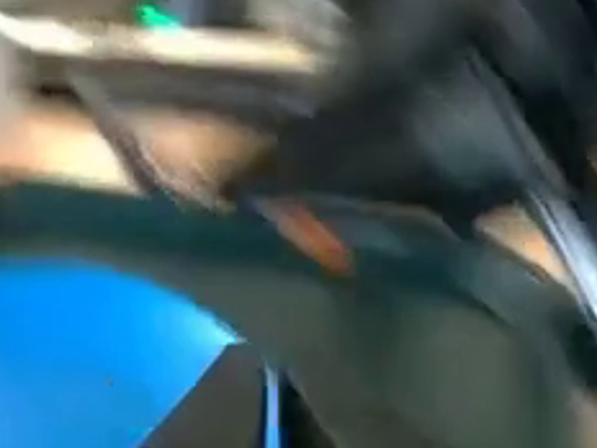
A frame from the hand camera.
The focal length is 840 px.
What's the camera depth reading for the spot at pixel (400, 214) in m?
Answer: 0.231 m
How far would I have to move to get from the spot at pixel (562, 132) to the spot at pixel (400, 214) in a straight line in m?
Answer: 0.046 m
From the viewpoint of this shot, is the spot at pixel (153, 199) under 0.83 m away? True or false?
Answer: true
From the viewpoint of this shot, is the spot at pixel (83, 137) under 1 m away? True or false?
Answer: true
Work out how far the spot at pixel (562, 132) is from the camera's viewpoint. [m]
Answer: 0.218 m
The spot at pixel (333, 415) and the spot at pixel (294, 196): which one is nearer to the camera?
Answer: the spot at pixel (333, 415)
